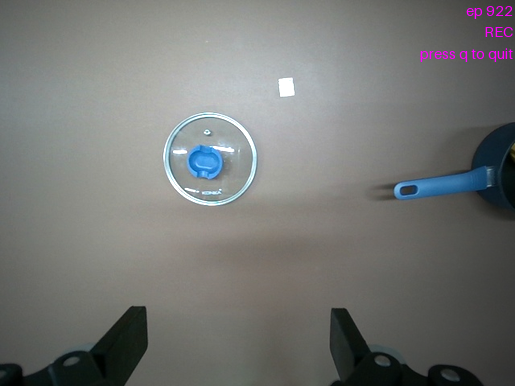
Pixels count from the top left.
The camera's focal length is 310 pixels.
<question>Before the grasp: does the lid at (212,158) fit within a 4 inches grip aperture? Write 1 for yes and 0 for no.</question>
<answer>0</answer>
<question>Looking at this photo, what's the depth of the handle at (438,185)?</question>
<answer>19.7 inches</answer>
